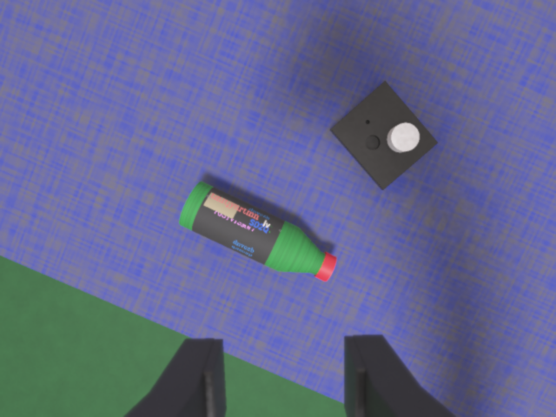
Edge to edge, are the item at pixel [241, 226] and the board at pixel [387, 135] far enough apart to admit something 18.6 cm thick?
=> no
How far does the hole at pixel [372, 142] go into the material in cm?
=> 0.7 cm
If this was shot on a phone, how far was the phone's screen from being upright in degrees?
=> 85 degrees
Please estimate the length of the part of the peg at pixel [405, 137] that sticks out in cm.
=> 1.6 cm
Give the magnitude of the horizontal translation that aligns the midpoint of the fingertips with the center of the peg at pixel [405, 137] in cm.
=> 16.2 cm
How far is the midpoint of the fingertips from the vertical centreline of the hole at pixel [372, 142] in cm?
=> 13.6 cm
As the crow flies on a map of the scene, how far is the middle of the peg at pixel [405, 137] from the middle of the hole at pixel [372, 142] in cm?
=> 3.1 cm
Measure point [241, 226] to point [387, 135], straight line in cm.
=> 19.0 cm
